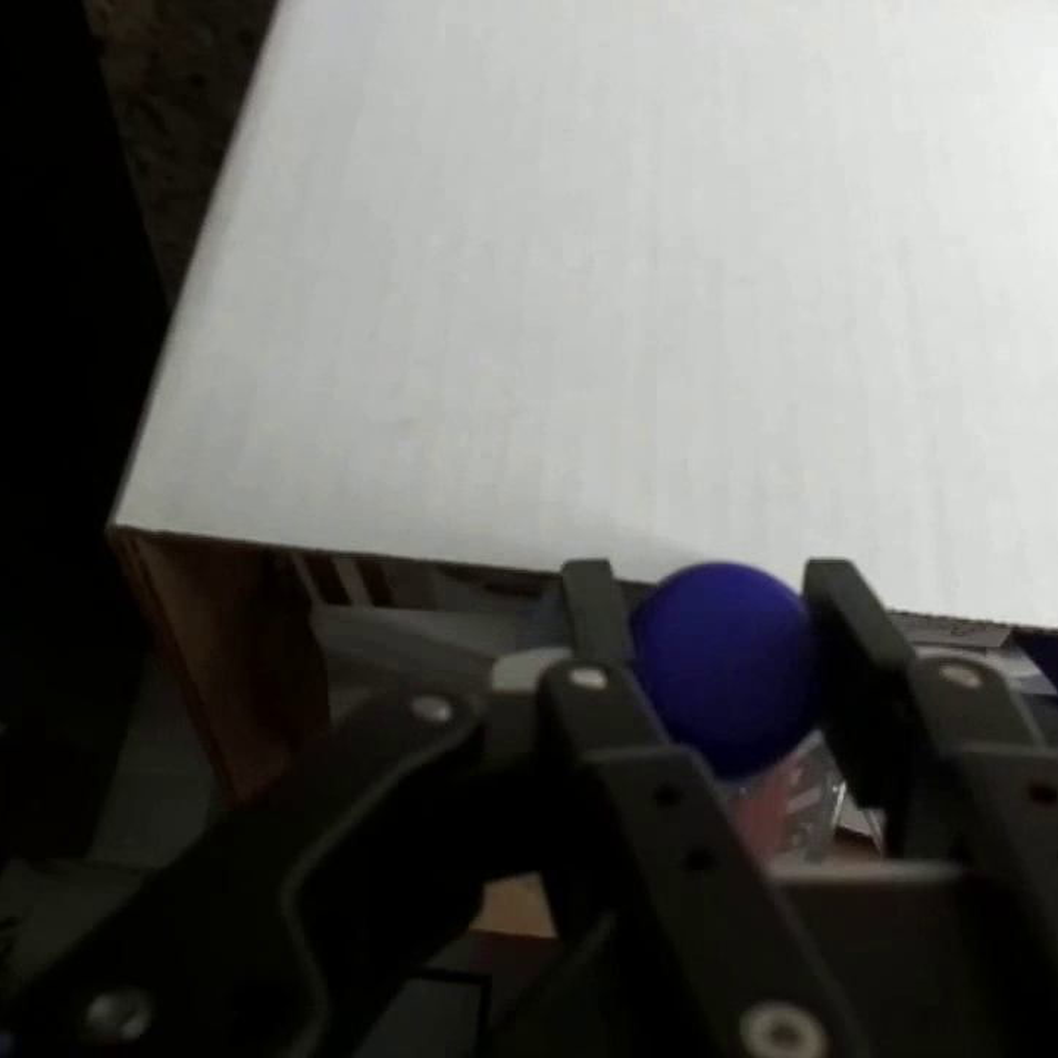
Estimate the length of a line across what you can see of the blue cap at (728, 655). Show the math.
Actual size ≈ 2.9 cm
Endpoints: (680, 570), (784, 755)
Size in the image = sqrt((784 - 680)^2 + (755 - 570)^2) = 212 px
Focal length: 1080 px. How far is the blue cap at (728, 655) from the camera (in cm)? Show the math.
Depth = focal length * actual size / size in the image = 1080 * 2.9 / 212 = 14.8 cm
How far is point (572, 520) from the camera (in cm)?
18.2
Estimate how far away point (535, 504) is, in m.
0.18
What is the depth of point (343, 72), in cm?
23.0
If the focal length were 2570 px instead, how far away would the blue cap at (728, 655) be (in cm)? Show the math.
Depth = focal length * actual size / size in the image = 2570 * 2.9 / 212 = 35.2 cm
